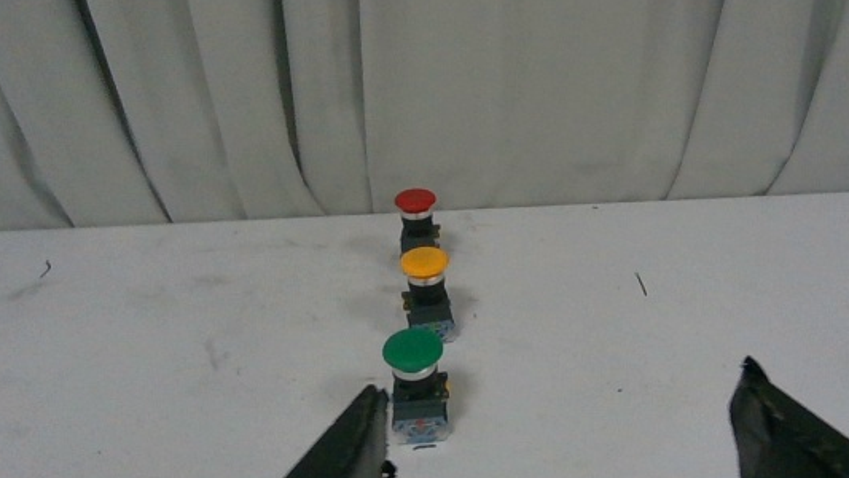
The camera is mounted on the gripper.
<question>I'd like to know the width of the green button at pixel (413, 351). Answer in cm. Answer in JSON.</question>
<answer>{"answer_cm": 4}</answer>
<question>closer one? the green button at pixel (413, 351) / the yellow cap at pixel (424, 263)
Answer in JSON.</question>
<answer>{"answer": "green button"}</answer>
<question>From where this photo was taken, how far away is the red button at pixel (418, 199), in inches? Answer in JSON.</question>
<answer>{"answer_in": 23}</answer>
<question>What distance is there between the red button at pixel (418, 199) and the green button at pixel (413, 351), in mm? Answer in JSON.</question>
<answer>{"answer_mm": 217}</answer>
